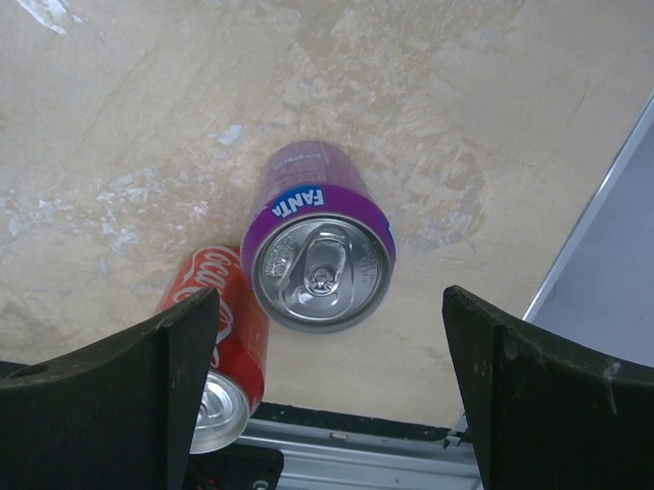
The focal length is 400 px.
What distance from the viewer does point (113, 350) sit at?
87mm

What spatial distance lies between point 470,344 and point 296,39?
0.611 ft

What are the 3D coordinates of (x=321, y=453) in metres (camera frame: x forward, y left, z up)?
(0.366, 0.011, -0.187)

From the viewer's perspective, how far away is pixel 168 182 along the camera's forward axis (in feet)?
0.809

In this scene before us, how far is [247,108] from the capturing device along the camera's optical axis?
233mm

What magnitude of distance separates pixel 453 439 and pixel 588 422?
1.248ft

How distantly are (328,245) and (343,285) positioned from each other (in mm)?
18

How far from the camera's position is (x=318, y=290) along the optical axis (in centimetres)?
15.9

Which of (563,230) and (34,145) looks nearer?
(34,145)

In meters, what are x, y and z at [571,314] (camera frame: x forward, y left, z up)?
(0.325, -0.194, -0.053)

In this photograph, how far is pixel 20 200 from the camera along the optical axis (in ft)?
0.795

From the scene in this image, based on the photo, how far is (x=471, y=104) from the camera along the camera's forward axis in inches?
9.61

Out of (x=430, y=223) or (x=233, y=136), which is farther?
(x=430, y=223)

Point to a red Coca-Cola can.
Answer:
[220, 347]

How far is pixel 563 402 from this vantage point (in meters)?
0.072

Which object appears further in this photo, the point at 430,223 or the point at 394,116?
the point at 430,223

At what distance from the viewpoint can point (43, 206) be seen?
0.805 ft

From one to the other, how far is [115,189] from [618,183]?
33.7 cm

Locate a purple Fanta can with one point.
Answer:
(319, 267)
